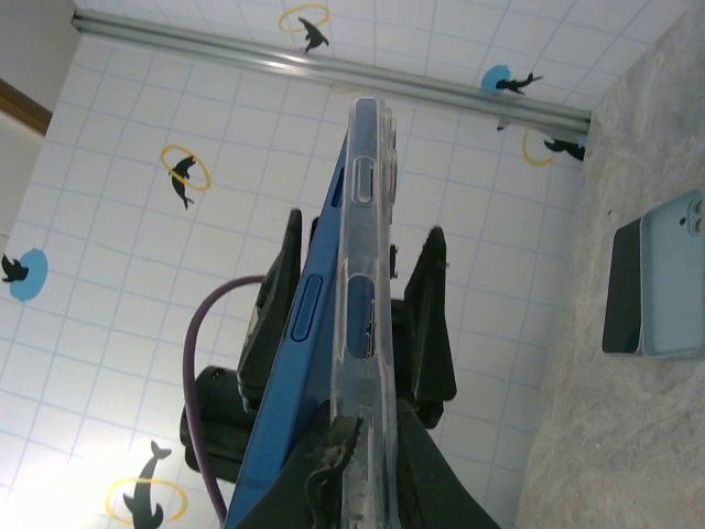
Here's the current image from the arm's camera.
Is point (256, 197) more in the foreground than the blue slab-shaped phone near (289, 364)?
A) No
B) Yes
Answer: A
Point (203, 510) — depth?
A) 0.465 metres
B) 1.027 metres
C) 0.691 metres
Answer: C
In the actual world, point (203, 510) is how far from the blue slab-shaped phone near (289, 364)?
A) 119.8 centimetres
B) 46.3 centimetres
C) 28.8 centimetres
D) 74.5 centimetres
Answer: D
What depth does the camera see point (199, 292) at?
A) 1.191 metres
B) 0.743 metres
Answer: B
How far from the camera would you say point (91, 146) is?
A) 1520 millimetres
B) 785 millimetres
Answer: B
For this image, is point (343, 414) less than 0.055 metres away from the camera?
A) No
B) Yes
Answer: A
